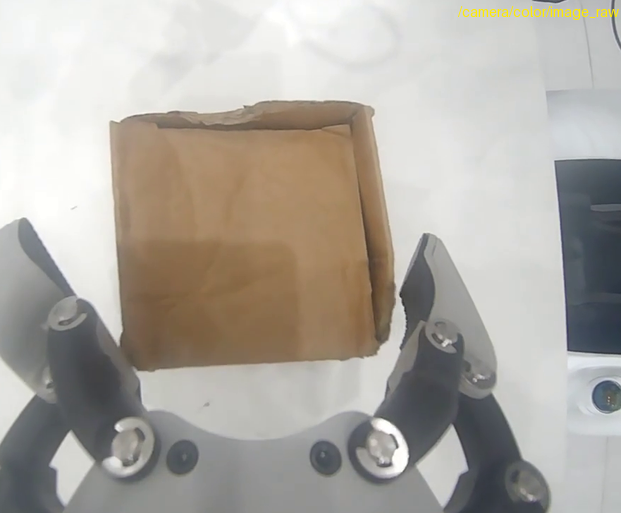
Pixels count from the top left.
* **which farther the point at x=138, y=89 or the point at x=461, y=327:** the point at x=138, y=89
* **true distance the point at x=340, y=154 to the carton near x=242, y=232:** 1.6 inches
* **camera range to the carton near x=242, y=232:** 4.2 inches
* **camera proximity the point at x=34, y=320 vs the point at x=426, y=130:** the point at x=34, y=320
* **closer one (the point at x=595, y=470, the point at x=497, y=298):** the point at x=497, y=298
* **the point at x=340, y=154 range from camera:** 4.4 inches
